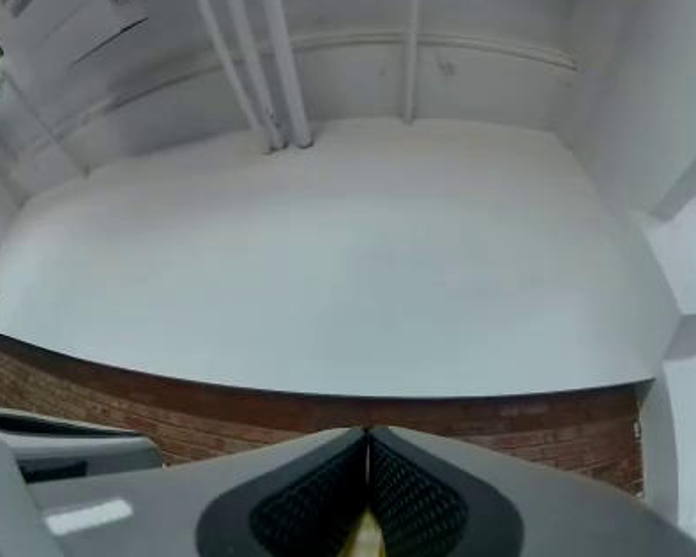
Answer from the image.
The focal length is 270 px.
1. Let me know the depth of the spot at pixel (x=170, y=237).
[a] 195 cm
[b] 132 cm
[b] 132 cm
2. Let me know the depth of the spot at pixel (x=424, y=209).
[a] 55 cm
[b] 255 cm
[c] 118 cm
[c] 118 cm
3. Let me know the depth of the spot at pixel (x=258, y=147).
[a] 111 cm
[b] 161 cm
[b] 161 cm
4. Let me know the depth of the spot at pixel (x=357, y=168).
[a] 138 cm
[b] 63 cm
[a] 138 cm
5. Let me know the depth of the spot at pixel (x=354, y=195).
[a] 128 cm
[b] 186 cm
[a] 128 cm
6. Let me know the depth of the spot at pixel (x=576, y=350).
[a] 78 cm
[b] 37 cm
[a] 78 cm
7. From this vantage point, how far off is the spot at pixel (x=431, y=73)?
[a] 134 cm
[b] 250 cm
[a] 134 cm
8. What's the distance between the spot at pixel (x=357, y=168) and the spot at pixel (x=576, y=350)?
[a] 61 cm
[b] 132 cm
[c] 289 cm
[b] 132 cm
